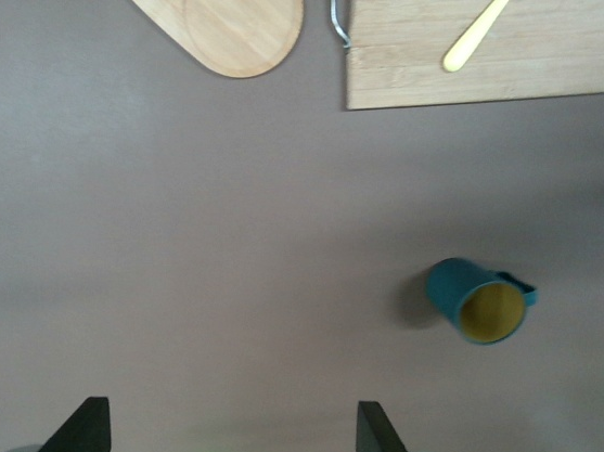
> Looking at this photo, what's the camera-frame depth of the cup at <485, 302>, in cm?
53.6 cm.
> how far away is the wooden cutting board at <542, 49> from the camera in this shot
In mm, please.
469 mm.
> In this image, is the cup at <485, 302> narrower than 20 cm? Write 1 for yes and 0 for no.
1
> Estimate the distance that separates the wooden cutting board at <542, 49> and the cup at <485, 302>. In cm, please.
30.1 cm.
